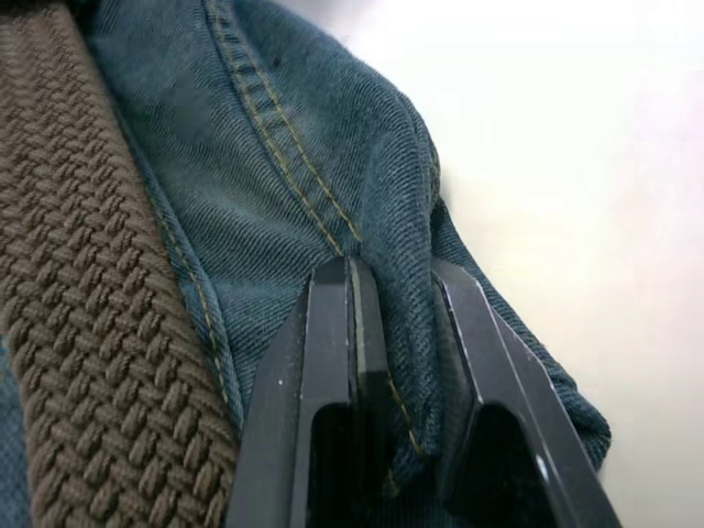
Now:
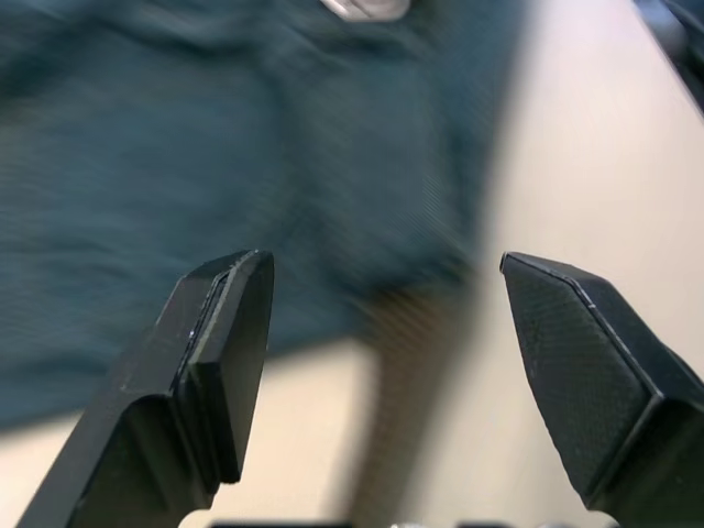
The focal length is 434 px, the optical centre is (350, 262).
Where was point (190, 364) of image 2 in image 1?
on the gripper
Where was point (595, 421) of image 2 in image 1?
on the gripper
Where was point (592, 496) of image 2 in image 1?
on the gripper
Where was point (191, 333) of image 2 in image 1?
on the gripper
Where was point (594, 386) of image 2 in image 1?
on the gripper
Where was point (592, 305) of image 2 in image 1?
on the gripper
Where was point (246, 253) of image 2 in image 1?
on the gripper
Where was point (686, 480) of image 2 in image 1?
on the gripper
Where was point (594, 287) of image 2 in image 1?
on the gripper
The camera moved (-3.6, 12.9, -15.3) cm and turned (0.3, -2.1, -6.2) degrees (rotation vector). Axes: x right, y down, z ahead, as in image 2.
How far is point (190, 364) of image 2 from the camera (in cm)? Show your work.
Same point in image 1: it moves with the camera, so can't triangulate
Depth ≈ 5.9 cm
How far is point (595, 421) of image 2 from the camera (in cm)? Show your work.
Same point in image 1: it moves with the camera, so can't triangulate
Depth ≈ 6.6 cm
